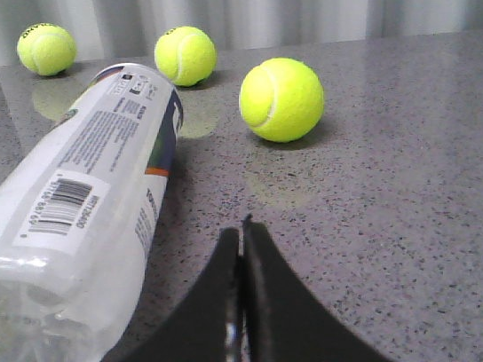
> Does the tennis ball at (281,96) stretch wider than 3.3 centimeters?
yep
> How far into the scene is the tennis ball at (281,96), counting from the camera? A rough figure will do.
Roughly 31 centimeters from the viewpoint.
